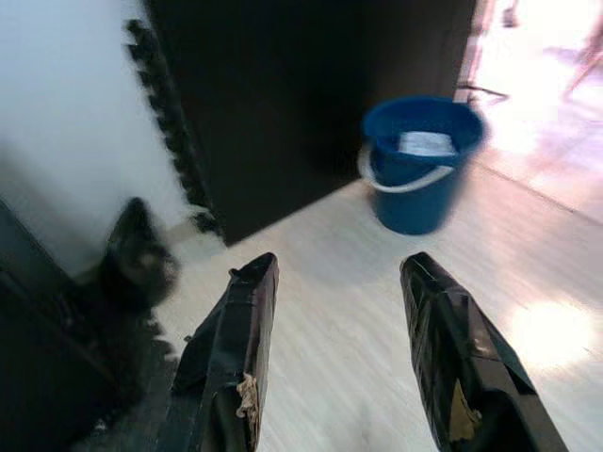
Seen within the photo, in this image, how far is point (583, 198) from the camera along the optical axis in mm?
1083

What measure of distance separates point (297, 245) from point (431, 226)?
356 mm

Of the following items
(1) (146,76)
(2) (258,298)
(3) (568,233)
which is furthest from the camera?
(3) (568,233)

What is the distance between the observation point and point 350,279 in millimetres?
941

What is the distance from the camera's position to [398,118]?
103.7 cm

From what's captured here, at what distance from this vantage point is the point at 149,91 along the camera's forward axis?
0.804 meters

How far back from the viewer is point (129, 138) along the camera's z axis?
84.8 cm

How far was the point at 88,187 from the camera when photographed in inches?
33.72

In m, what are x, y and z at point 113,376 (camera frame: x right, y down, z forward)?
(-0.388, 0.326, 0.800)

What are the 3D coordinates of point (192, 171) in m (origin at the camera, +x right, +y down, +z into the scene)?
(-0.253, -0.115, 0.910)

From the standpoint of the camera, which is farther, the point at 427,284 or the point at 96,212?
the point at 96,212

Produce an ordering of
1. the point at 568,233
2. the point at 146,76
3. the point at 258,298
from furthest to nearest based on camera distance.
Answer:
1. the point at 568,233
2. the point at 146,76
3. the point at 258,298

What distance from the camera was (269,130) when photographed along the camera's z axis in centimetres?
90.2

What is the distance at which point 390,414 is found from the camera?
0.719 metres

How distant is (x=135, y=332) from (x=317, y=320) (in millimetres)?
417

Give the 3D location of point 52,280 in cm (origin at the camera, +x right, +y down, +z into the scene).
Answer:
(-50.7, 12.3, 78.6)

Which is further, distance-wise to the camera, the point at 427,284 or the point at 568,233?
the point at 568,233

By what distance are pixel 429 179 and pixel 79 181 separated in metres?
0.771

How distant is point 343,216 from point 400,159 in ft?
1.000

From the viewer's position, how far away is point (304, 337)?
844 mm

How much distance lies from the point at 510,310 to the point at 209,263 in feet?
2.397

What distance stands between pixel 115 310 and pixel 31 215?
0.278 metres
